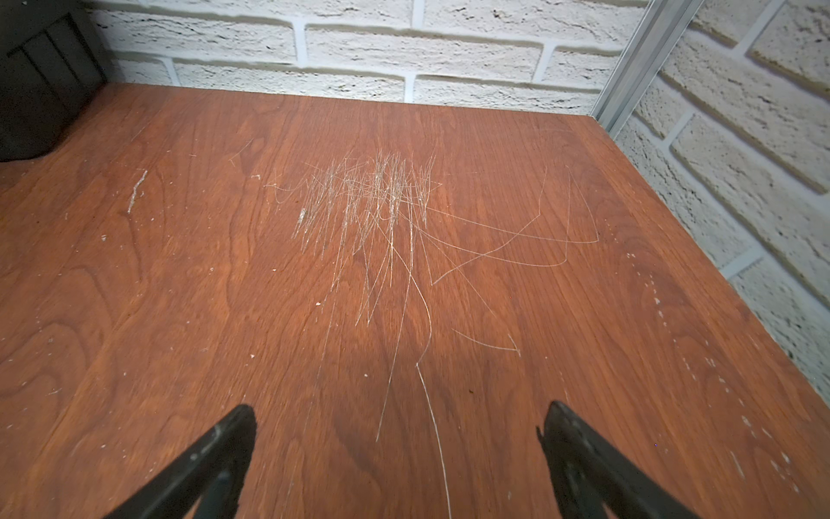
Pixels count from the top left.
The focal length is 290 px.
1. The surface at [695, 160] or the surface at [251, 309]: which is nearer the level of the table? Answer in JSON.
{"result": "surface at [251, 309]"}
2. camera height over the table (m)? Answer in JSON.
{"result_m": 0.167}
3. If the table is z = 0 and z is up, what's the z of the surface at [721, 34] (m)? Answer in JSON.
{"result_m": 0.104}
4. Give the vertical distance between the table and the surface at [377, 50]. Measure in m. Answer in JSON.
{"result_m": 0.038}
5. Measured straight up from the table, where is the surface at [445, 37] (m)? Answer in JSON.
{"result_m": 0.055}
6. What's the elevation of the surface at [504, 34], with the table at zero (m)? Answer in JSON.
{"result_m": 0.063}
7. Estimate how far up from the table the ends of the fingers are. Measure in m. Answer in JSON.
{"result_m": 0.062}
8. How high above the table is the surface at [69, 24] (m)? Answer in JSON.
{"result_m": 0.052}
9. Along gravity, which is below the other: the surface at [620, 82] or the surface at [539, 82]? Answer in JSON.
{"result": "surface at [539, 82]"}
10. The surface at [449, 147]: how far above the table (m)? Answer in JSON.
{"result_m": 0.000}
